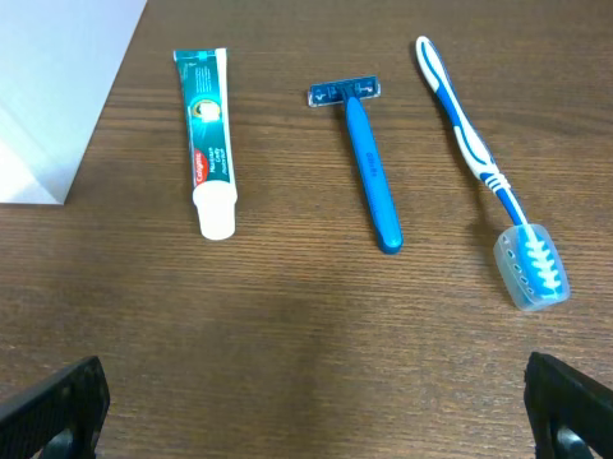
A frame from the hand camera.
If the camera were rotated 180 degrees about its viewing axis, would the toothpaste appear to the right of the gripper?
yes

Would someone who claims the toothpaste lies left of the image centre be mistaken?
no

